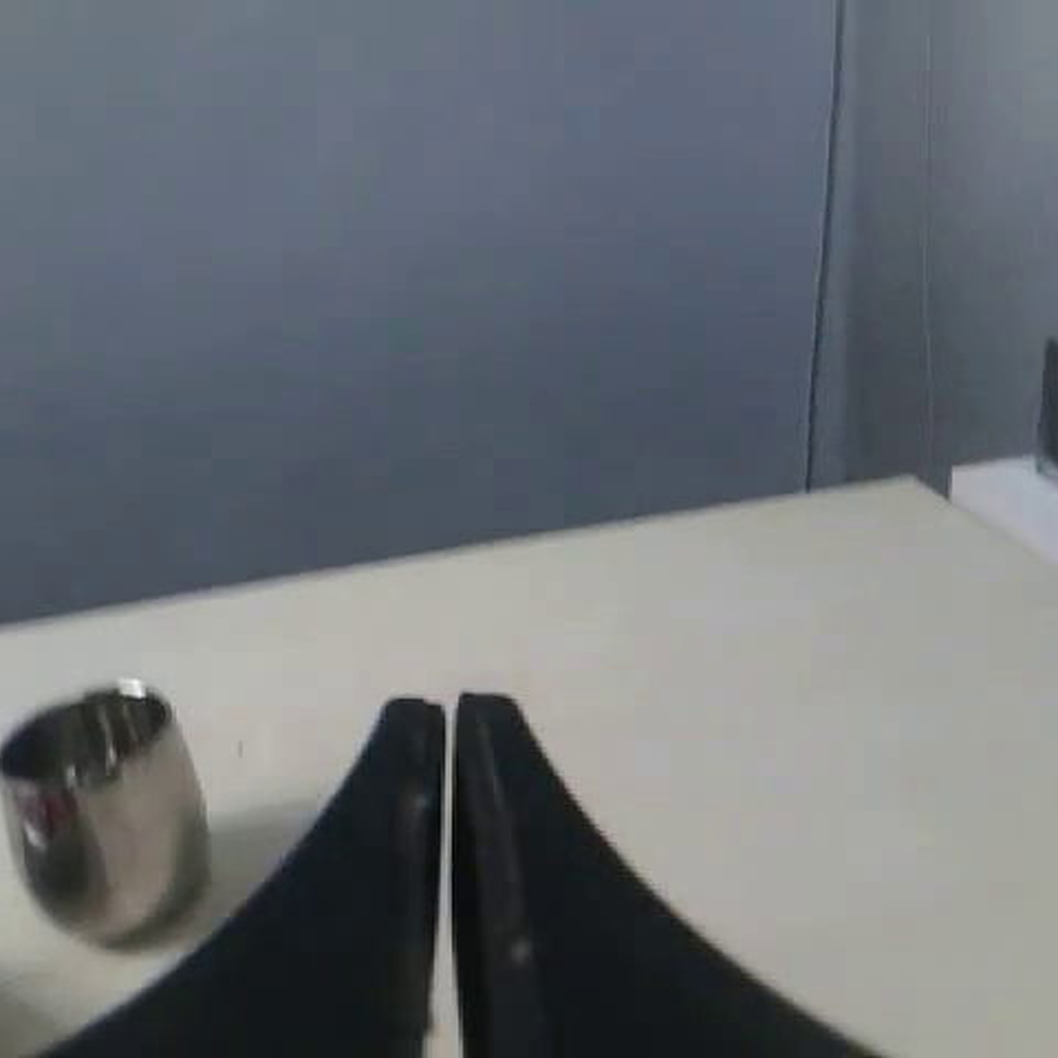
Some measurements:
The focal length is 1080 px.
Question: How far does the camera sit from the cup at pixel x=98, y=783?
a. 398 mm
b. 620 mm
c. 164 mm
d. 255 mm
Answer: a

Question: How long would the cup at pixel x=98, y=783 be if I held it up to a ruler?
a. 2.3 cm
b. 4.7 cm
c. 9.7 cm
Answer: c

